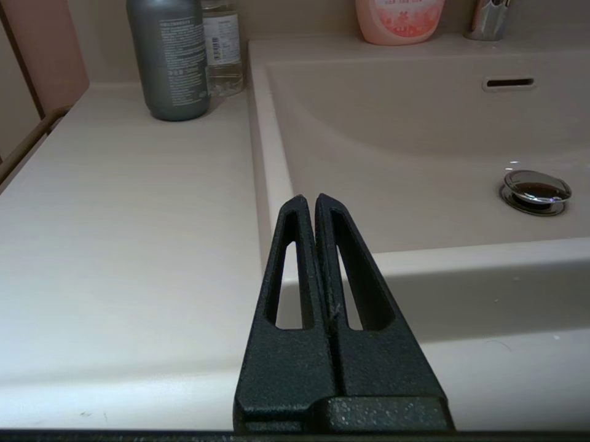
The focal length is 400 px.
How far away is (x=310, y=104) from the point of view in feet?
1.56

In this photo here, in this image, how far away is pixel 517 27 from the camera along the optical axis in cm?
57.2

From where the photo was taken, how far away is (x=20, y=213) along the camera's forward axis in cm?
32.2

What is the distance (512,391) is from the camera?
0.21m

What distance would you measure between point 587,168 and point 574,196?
0.07 m

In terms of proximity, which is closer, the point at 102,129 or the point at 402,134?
the point at 102,129

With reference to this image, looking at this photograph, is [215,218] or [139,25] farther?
[139,25]

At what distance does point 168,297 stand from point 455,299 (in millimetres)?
171

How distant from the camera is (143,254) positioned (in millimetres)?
288

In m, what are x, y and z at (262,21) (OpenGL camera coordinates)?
(-0.044, 0.265, -0.537)

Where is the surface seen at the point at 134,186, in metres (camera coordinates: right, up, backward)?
(-0.142, 0.030, -0.352)

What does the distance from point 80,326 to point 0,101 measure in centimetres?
48.3

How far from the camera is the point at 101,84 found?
543 mm

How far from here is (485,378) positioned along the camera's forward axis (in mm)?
210

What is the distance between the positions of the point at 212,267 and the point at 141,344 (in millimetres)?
71

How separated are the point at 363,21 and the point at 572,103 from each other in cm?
27.8

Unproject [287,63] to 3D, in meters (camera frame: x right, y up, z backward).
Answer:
(-0.009, 0.178, -0.457)

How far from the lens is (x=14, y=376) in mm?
210

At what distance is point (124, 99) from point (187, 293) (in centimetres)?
34.9

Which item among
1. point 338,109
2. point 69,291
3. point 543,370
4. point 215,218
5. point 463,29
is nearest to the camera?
point 543,370

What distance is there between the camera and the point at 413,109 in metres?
0.49

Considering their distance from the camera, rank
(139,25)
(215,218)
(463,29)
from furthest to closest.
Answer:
(463,29), (139,25), (215,218)

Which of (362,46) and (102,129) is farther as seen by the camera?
(362,46)
